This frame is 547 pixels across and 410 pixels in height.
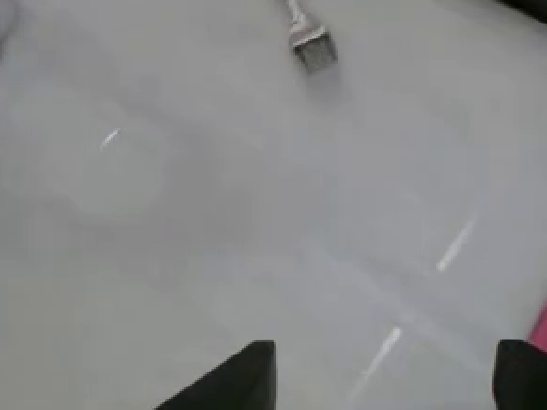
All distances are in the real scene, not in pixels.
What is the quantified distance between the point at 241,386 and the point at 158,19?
16.42 inches

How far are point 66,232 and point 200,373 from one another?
0.137 meters

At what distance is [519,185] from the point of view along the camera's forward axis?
1.145 feet

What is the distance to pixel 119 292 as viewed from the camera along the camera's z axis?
0.391 metres

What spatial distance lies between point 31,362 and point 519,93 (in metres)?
0.350

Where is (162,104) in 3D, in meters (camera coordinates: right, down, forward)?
(-0.075, -0.068, 0.434)

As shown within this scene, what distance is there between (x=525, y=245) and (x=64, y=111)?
1.070 feet

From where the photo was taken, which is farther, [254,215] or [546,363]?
[254,215]

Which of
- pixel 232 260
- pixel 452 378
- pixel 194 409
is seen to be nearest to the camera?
pixel 194 409

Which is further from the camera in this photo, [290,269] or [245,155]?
[245,155]

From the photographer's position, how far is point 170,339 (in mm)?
371

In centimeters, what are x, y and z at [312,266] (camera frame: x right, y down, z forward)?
(2.4, 3.7, 36.4)

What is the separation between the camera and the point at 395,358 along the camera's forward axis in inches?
13.10

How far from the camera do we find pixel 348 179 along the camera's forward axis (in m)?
0.378

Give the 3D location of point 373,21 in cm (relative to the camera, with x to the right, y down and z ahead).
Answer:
(6.8, -12.2, 41.4)

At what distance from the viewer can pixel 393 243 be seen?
35.7cm

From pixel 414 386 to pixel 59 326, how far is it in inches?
8.91

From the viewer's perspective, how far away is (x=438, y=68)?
0.390 metres

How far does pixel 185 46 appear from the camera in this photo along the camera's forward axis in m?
0.447

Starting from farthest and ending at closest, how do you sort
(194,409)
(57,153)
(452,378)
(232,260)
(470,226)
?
(57,153), (232,260), (470,226), (452,378), (194,409)

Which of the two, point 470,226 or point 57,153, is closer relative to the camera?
point 470,226

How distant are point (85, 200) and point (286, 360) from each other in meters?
0.178

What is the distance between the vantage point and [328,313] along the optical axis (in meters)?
0.352
